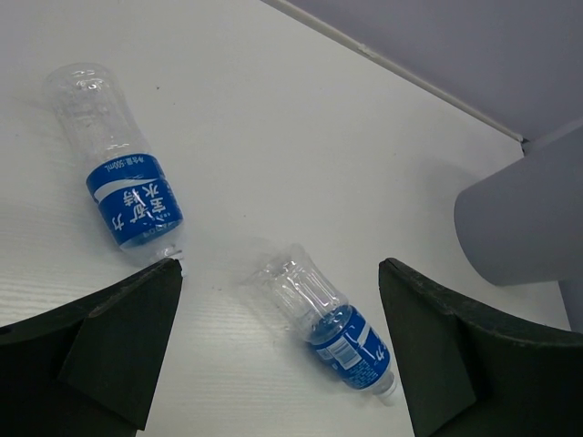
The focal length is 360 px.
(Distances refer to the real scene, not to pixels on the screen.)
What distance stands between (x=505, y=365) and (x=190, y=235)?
0.34 meters

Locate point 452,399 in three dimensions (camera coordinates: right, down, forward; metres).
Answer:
(0.037, 0.041, 0.083)

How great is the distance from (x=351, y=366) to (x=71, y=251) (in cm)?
28.2

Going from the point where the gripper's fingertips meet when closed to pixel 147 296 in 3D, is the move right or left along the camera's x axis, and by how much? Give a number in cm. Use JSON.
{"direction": "left", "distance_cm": 4.2}

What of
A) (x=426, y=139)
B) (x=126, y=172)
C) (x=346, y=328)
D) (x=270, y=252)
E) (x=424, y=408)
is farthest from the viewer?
(x=426, y=139)

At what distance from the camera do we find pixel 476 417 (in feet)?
0.24

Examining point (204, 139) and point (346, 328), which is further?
point (204, 139)

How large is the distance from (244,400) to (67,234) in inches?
8.78

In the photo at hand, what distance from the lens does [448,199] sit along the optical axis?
0.63 m

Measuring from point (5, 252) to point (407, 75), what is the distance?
2.336 feet

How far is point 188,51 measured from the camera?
0.44 m

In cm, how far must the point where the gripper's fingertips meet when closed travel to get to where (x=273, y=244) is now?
26.6

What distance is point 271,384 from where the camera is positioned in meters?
0.36

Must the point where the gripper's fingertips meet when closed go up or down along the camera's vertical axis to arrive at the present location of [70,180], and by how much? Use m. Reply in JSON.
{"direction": "up", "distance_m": 0.056}

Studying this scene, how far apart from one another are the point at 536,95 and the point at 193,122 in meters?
0.76

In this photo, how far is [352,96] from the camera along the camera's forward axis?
23.02 inches

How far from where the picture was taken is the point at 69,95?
30.2 cm

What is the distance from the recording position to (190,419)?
314 millimetres

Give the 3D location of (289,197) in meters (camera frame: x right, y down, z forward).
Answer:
(-0.006, -0.033, 0.448)

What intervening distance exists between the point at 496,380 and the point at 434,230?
21.62 inches

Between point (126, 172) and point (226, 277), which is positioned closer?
point (126, 172)

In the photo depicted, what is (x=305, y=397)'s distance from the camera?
37.5cm

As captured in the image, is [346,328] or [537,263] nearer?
[346,328]

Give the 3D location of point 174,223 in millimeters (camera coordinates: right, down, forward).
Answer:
(-106, 0, 314)

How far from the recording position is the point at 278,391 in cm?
36.2

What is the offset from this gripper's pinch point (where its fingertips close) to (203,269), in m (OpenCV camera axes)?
(-0.087, 0.030, 0.214)

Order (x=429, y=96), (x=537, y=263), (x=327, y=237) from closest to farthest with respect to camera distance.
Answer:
(x=327, y=237), (x=537, y=263), (x=429, y=96)
